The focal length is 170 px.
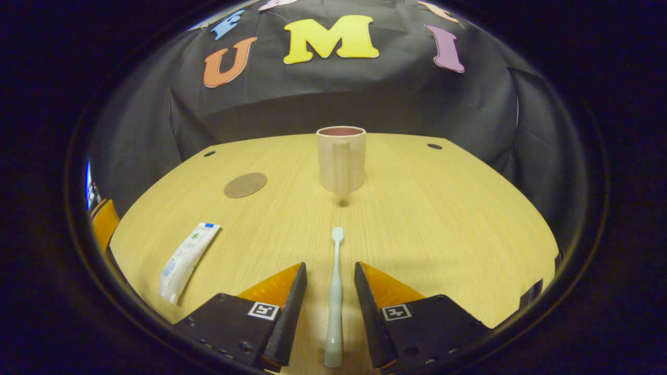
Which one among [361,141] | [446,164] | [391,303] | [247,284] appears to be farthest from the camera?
[446,164]

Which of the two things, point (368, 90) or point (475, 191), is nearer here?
point (475, 191)

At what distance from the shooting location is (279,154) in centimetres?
43.2

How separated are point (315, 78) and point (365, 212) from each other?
1.799 feet

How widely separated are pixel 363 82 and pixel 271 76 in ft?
1.125

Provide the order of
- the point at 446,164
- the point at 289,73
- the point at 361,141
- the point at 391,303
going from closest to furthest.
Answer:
the point at 391,303
the point at 361,141
the point at 446,164
the point at 289,73

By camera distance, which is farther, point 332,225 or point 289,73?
point 289,73

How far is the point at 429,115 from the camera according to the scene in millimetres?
512

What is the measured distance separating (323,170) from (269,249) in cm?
15.0

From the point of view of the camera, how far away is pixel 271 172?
1.124ft

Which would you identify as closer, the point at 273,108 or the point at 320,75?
the point at 320,75

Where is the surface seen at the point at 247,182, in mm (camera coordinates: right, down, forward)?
(-181, -23, 311)

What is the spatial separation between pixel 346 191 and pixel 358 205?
0.030 m

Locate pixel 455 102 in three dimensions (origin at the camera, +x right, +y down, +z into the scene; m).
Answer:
(0.476, -0.402, 0.440)

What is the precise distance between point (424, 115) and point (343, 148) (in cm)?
53.6

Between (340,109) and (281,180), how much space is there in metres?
0.404

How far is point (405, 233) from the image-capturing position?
19.0 centimetres

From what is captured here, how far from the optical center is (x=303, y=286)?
0.383 ft

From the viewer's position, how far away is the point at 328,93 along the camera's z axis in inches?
19.50

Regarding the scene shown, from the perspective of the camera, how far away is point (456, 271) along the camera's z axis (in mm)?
130

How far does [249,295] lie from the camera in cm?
7.8

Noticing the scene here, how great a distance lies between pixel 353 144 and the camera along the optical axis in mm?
223

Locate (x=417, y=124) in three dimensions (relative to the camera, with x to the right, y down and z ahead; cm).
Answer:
(31.8, -29.9, 54.6)
